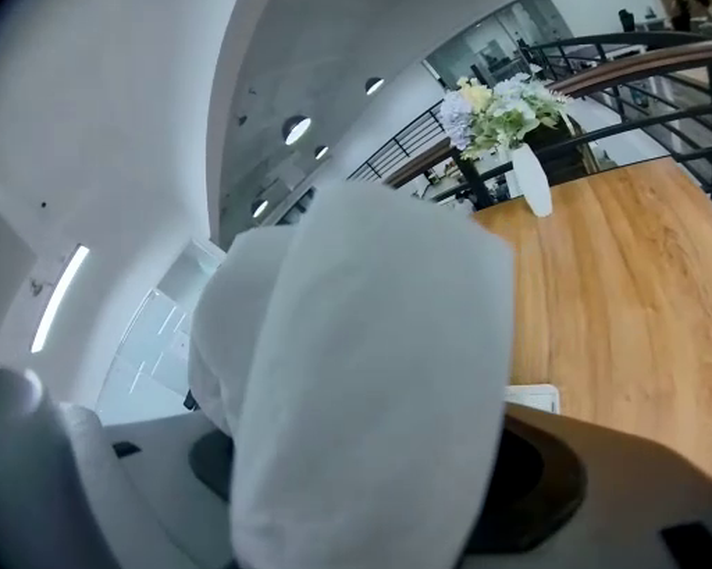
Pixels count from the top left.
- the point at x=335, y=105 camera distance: 504 centimeters
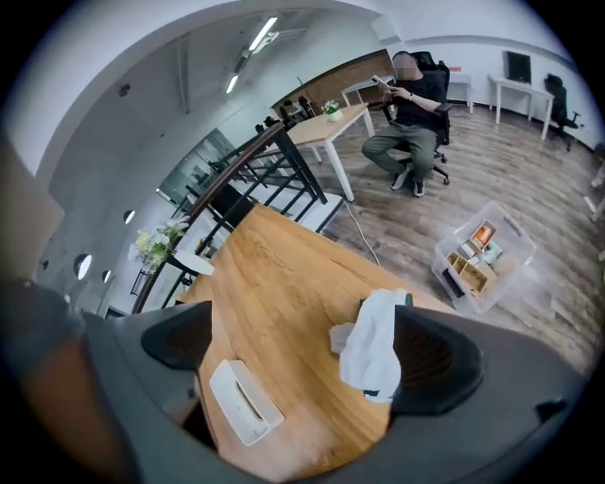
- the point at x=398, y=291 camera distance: 17 centimeters
